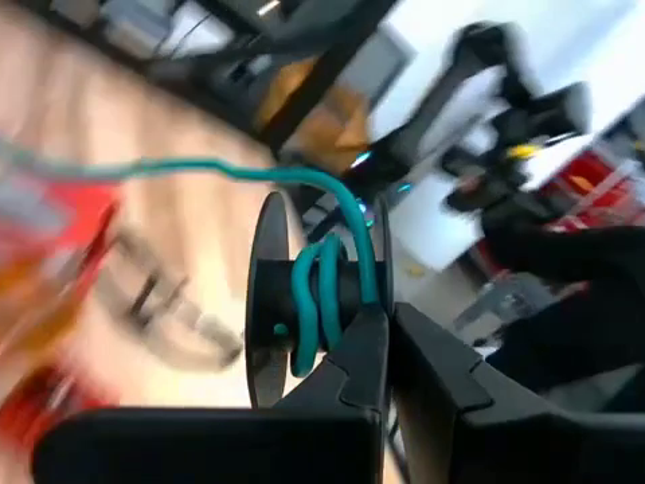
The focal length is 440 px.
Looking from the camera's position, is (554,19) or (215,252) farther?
(554,19)

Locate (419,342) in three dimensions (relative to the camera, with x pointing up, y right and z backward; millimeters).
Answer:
(-18, 18, -78)

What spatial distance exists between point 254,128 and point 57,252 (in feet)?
1.837

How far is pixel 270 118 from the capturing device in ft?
2.443

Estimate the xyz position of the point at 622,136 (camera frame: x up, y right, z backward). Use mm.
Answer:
(961, 2733, -3827)

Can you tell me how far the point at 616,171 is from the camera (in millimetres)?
3532

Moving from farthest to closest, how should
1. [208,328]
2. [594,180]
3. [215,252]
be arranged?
[594,180] > [215,252] > [208,328]

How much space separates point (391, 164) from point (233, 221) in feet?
1.355

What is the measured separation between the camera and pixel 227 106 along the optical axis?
2.409ft

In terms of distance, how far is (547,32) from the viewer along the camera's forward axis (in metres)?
2.962

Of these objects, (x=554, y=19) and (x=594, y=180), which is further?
(x=594, y=180)

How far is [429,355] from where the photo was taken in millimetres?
73

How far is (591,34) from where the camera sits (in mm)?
2948

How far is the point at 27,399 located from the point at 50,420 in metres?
0.015

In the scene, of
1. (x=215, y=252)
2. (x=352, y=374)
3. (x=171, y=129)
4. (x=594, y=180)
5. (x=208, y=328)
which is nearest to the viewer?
(x=352, y=374)

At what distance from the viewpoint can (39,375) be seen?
236 mm

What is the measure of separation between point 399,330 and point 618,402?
0.717m

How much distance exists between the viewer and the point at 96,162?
434mm

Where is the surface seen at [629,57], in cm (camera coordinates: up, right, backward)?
(131.1, 217.8, -298.2)

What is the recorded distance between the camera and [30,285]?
0.672 ft

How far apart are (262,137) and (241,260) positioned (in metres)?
0.332

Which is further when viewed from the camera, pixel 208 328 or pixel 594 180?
pixel 594 180

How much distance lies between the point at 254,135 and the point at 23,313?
0.594m
